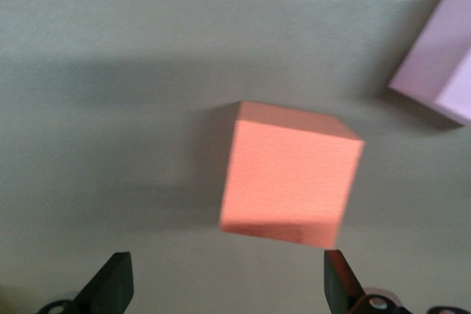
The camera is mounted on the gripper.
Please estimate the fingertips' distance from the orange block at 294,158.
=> around 60 mm
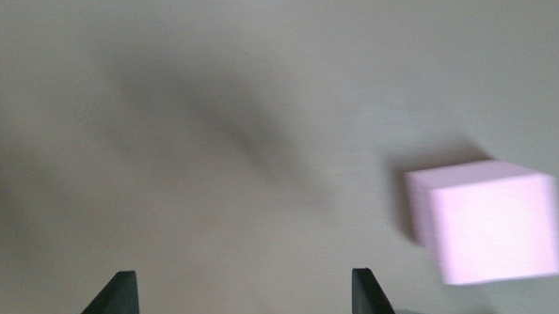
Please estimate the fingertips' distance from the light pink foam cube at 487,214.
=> around 145 mm
